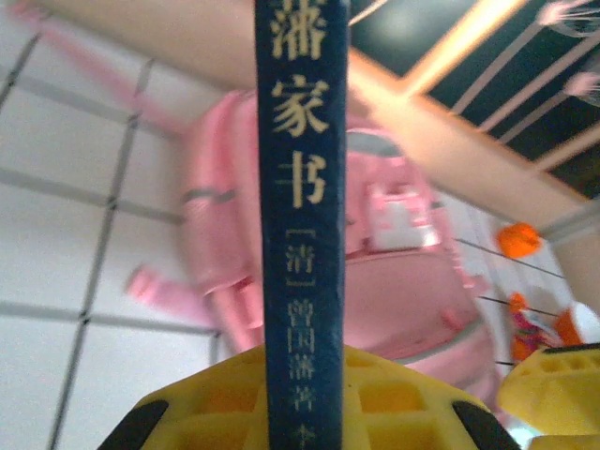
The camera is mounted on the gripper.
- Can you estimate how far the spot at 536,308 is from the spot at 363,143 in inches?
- ~18.8 inches
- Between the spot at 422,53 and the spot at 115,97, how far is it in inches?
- ~14.8 inches
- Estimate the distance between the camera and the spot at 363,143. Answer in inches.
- ~18.4 inches
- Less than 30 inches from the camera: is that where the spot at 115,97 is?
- yes
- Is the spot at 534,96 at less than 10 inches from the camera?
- no
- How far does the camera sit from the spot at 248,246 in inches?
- ~12.4 inches
